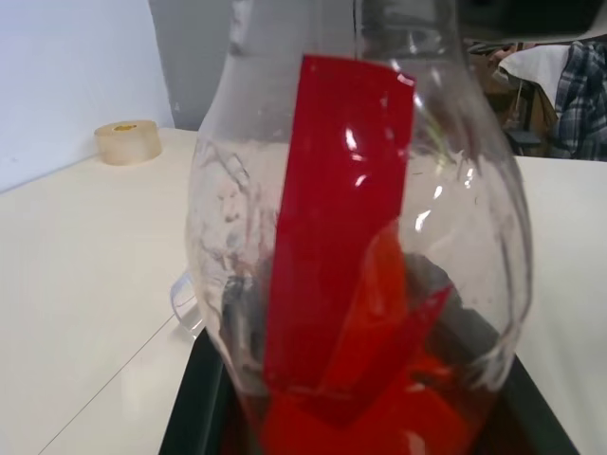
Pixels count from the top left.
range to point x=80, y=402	246 millimetres
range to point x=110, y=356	277 millimetres
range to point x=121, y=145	629 millimetres
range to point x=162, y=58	811 millimetres
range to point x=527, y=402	64 millimetres
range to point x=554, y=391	239 millimetres
